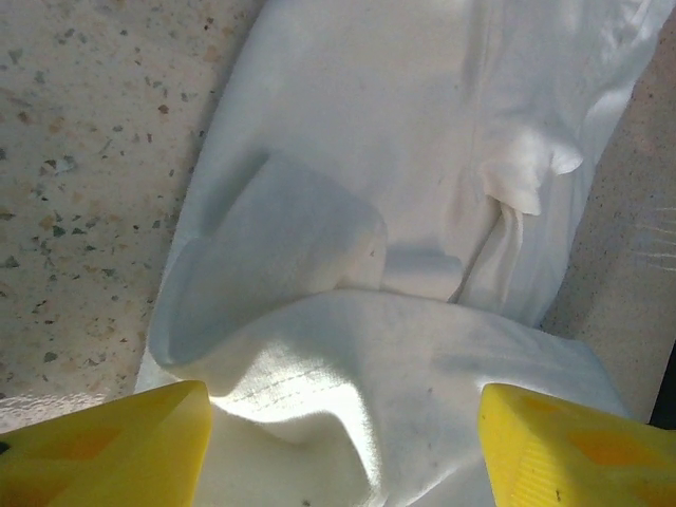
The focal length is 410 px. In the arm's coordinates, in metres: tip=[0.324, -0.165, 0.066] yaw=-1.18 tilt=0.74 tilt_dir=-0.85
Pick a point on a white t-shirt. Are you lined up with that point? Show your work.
White t-shirt: at (401, 211)
Where the gripper would land if lowered vertically: (272, 353)
Gap right in the image ≈ 0.076 m
Gap up in the image ≈ 0.030 m
Image right, in the arm's axes = (cos(yaw), sin(yaw)) = (cos(-1.18), sin(-1.18)) = (0.381, -0.925)
Image up, in the arm's axes = (-sin(yaw), cos(yaw)) = (0.925, 0.381)
Move = gap right · image right + gap up · image up = 0.076 · (0.381, -0.925) + 0.030 · (0.925, 0.381) = (0.057, -0.059) m
New position = tip + move = (0.324, -0.165) + (0.057, -0.059) = (0.381, -0.224) m
Length of the move = √(0.057² + (-0.059)²) = 0.082 m
Lined up (within 0.02 m)? 0.082 ≥ 0.02, so no
